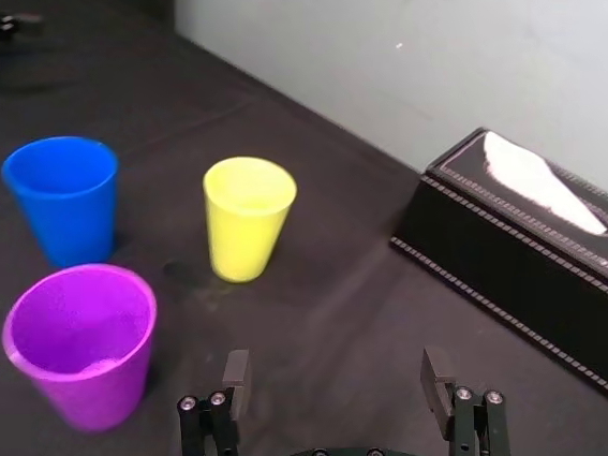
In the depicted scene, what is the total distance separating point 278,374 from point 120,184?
23.2 centimetres

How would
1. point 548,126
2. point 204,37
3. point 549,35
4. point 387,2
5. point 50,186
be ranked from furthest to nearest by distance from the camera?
point 204,37, point 387,2, point 548,126, point 549,35, point 50,186

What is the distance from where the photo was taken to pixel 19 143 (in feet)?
1.32

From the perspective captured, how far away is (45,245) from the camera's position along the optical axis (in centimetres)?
29.5

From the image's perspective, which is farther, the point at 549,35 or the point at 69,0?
the point at 69,0

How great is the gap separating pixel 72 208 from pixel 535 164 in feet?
1.17

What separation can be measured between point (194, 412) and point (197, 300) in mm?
172

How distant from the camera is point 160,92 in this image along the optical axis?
52.8 centimetres

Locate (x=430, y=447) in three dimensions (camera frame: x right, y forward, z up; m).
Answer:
(0.083, 0.274, -0.145)

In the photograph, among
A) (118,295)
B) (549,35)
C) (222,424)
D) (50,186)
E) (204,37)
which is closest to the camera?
(222,424)

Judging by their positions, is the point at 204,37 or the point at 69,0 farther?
the point at 204,37

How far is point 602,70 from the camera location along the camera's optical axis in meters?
0.57

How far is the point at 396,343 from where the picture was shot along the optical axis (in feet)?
1.08

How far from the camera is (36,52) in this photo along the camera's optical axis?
53.3cm

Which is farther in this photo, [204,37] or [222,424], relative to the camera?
[204,37]

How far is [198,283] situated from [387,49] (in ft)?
1.96

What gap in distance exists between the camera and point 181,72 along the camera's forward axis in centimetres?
57.9

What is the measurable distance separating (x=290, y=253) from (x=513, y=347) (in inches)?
8.11

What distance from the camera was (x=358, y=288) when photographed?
14.30 inches

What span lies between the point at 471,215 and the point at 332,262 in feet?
0.40

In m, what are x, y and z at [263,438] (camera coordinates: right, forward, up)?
(-0.025, 0.256, -0.129)

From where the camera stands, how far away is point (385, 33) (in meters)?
0.74

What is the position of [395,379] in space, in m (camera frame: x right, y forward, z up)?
(0.066, 0.305, -0.110)
